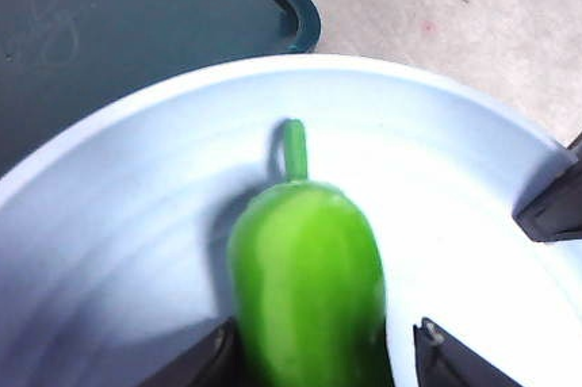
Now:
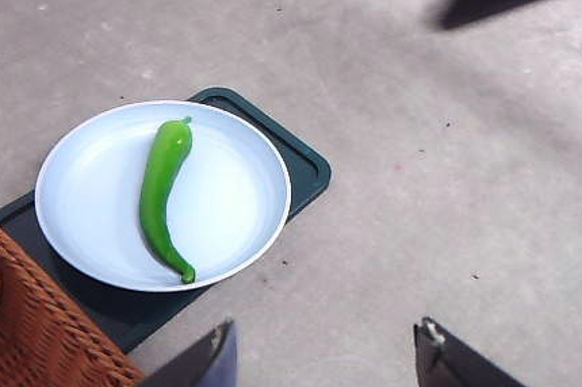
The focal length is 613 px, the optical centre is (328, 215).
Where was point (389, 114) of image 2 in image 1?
out of view
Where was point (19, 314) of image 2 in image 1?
out of view
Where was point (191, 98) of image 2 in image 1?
out of view
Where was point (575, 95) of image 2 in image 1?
out of view
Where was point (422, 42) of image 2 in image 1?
out of view
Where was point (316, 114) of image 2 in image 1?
out of view
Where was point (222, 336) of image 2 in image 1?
on the gripper
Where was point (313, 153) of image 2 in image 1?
out of view
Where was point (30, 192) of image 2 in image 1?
out of view
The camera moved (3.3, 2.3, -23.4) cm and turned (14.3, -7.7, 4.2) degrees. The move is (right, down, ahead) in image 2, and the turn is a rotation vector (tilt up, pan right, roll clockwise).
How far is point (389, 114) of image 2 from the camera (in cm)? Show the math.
Same point in image 1: out of view, so can't triangulate
Depth: about 64.2 cm
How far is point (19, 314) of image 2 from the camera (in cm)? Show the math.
Same point in image 1: out of view, so can't triangulate
Depth: about 41.0 cm
